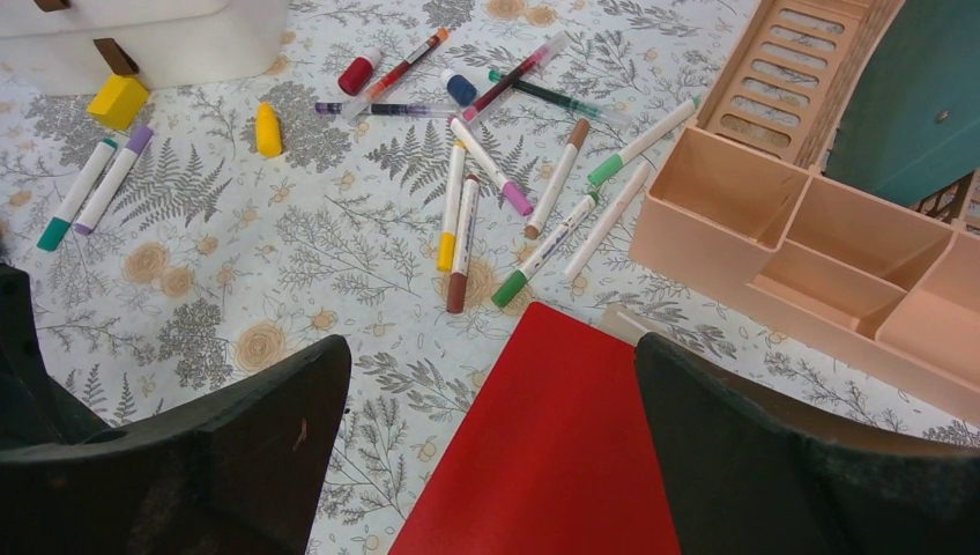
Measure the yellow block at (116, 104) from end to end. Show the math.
Actual size ≈ 5.6 cm
Endpoints: (102, 124), (135, 79)
Size in the image = sqrt((135 - 102)^2 + (124 - 79)^2) = 56 px
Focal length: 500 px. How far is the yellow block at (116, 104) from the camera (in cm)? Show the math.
Distance = focal length * actual size / size in the image = 500 * 5.6 / 56 = 50.0 cm
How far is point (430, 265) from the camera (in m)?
0.41
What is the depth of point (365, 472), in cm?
34.9
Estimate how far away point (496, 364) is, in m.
0.35
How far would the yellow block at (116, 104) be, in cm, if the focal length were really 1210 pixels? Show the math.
Distance = focal length * actual size / size in the image = 1210 * 5.6 / 56 = 121.0 cm
